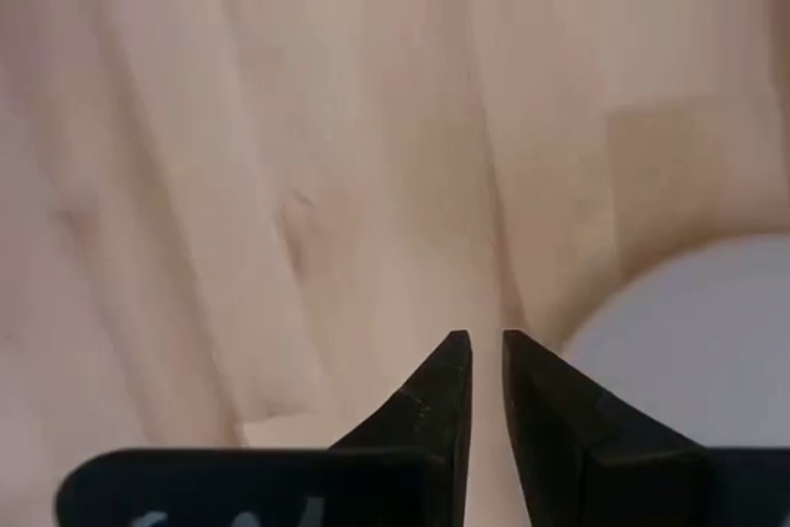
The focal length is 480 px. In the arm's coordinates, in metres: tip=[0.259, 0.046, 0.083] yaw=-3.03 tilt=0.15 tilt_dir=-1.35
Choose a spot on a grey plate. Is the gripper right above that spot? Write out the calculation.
Grey plate: at (755, 330)
Where the gripper would land: (475, 262)
Gap right in the image ≈ 0.126 m
Gap up in the image ≈ -0.031 m
Image right, in the arm's axes = (cos(yaw), sin(yaw)) = (cos(-3.03), sin(-3.03)) = (-0.994, -0.111)
Image up, in the arm's axes = (-sin(yaw), cos(yaw)) = (0.111, -0.994)
Move = gap right × image right + gap up × image up = 0.126 × (-0.994, -0.111) + (-0.031) × (0.111, -0.994) = (-0.129, 0.017) m
Goal = tip + move = (0.259, 0.046) + (-0.129, 0.017) = (0.130, 0.063) m
Length of the move = √((-0.129)² + 0.017²) = 0.130 m
Lined up (within 0.02 m)? 0.130 ≥ 0.02, so no
